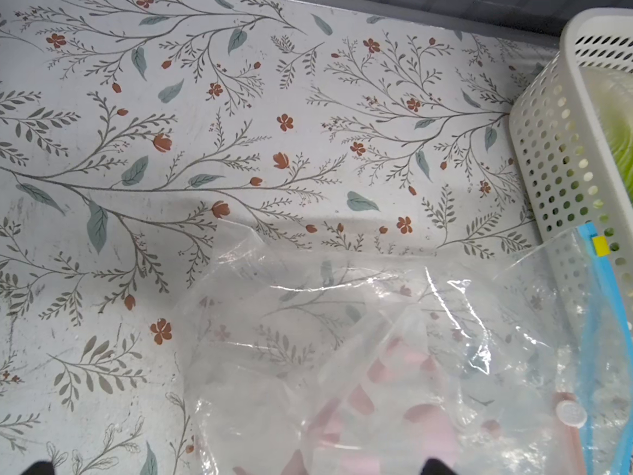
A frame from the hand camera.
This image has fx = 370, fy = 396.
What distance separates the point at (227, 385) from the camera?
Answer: The estimated depth of the point at (227, 385) from the camera is 25.3 cm.
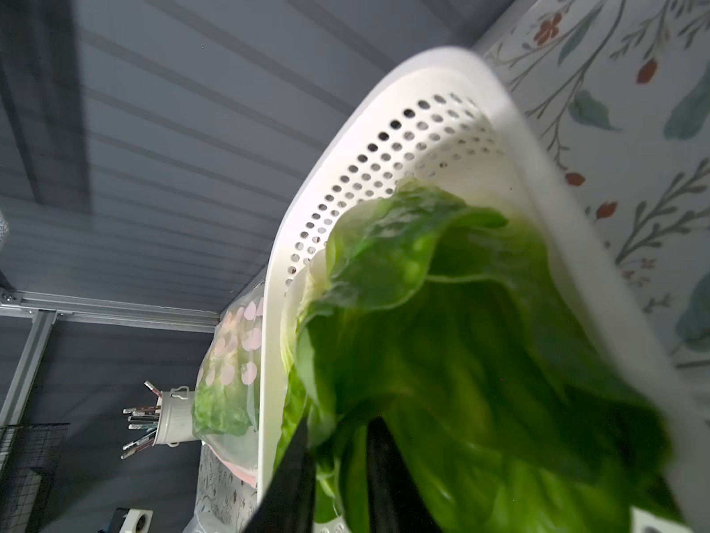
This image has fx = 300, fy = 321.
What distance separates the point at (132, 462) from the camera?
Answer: The estimated depth of the point at (132, 462) from the camera is 68.9 cm.
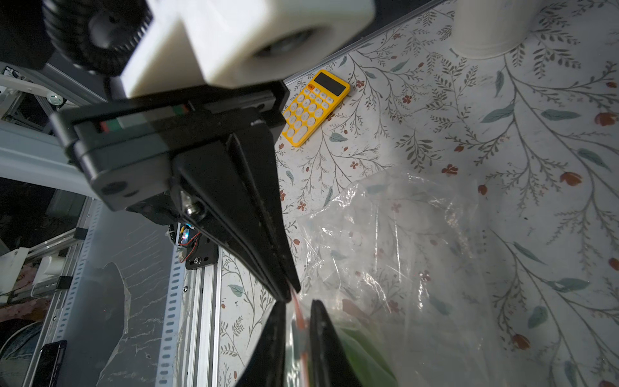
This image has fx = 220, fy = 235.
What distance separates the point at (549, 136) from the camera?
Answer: The estimated depth of the point at (549, 136) from the camera is 24.6 cm.
